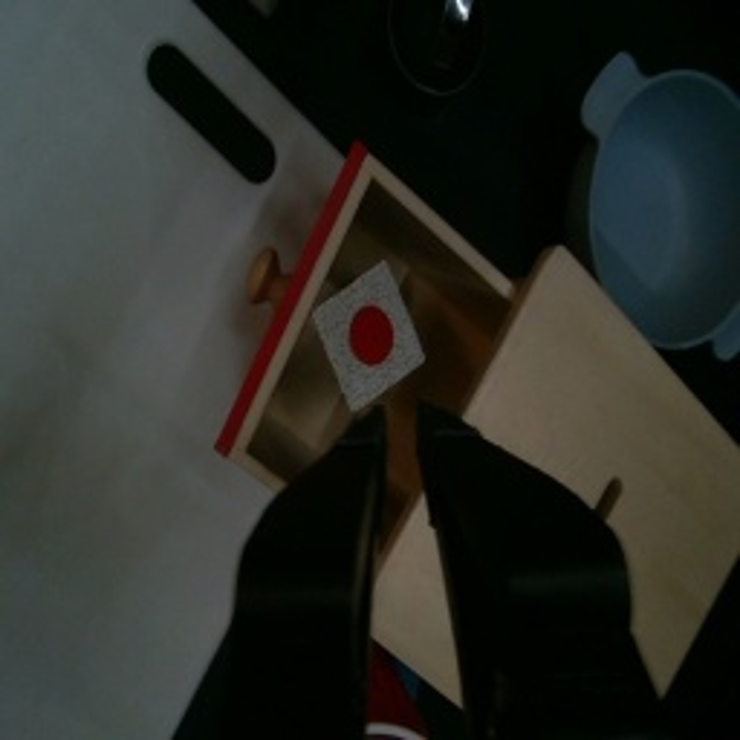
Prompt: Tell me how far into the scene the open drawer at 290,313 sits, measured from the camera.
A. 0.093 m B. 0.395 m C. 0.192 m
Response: C. 0.192 m

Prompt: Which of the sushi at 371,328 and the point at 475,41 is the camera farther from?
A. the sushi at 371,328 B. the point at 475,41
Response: B. the point at 475,41

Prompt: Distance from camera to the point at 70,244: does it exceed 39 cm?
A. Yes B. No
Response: B. No

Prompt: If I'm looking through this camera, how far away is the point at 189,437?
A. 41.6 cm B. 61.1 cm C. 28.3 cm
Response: C. 28.3 cm

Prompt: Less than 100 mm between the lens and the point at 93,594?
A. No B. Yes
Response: A. No

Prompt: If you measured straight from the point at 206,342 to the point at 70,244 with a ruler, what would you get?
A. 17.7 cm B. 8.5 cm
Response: B. 8.5 cm

